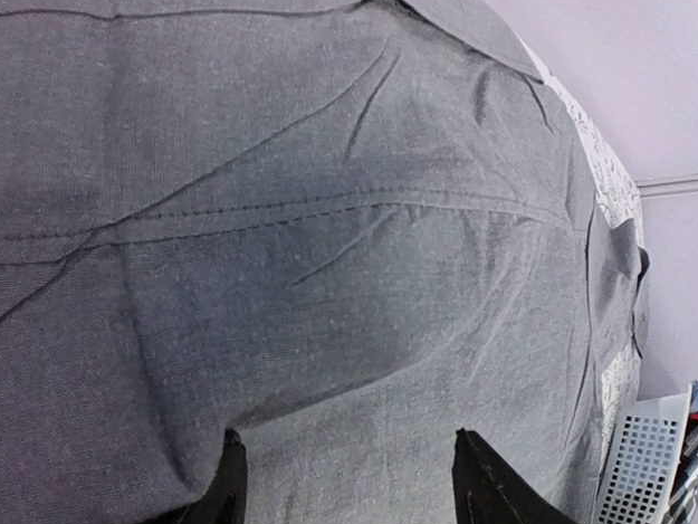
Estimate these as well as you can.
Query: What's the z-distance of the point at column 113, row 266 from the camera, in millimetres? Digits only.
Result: 81
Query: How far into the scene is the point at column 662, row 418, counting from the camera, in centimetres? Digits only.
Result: 34.4
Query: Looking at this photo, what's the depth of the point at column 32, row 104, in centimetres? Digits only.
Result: 6.6
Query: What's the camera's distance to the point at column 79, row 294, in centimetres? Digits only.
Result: 7.5
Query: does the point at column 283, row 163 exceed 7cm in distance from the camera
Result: yep
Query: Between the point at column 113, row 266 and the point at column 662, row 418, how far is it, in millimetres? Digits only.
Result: 565
